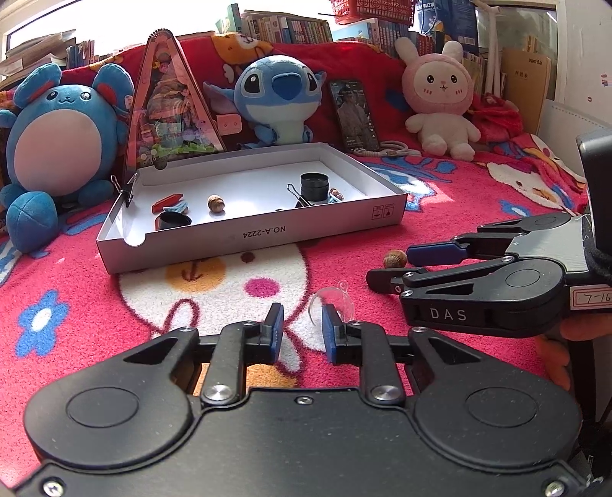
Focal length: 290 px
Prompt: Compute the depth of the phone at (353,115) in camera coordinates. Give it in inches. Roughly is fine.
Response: approximately 21 in

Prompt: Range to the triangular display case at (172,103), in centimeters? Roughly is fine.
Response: approximately 36 cm

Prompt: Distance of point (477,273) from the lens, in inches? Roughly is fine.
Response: approximately 5 in

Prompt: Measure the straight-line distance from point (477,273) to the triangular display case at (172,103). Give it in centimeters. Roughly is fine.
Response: approximately 44 cm

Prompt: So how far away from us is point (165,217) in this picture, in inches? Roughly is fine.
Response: approximately 10 in

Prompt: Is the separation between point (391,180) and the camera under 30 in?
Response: yes

